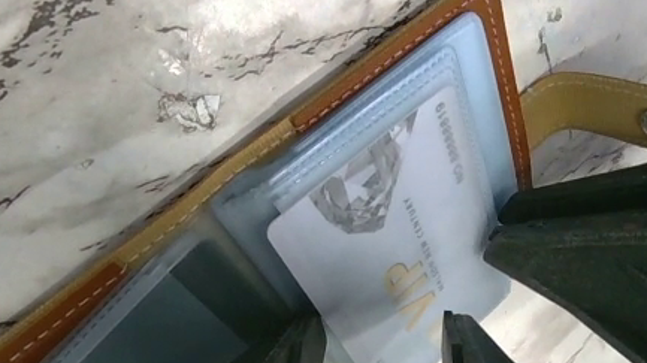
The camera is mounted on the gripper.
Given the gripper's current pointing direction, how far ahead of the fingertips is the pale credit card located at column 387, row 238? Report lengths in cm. That'd be 1.4 cm.
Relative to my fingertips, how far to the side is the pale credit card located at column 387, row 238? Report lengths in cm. Roughly 0.2 cm right for the pale credit card located at column 387, row 238.
